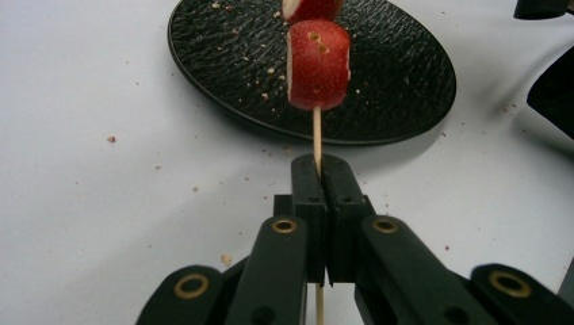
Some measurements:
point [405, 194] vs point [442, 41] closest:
point [405, 194]
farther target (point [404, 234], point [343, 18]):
point [343, 18]
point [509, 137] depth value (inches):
8.5
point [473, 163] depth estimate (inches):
7.6
